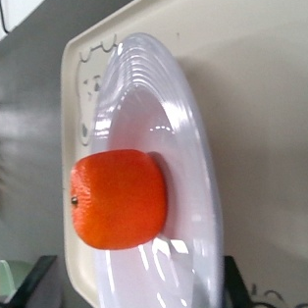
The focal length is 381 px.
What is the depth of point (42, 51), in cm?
53.2
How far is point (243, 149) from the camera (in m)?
0.209
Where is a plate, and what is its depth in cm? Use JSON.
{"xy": [175, 300], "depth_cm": 22.5}
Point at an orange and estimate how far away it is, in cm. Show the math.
Location: (119, 200)
Edge pixels: (119, 150), (119, 249)
Span in the image = 249 − 150 = 99 px
Physical span ≈ 5.9 cm
Depth = focal length × physical span ÷ span in the image = 381 × 5.9 ÷ 99 = 22.7 cm
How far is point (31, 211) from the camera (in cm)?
60.0
